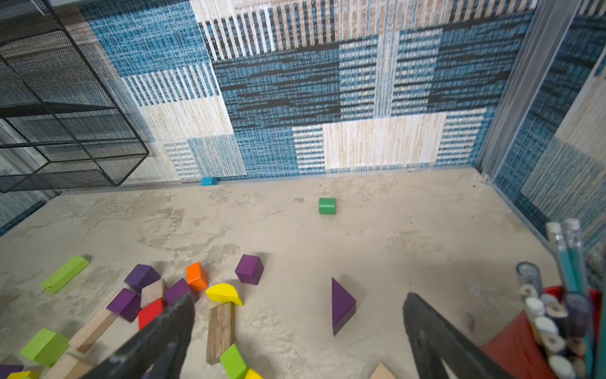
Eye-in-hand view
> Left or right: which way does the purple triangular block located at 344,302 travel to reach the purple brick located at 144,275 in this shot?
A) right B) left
B) left
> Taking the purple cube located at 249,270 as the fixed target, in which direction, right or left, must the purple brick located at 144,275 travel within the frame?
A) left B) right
B) right
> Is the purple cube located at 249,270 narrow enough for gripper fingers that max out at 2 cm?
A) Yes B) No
B) No
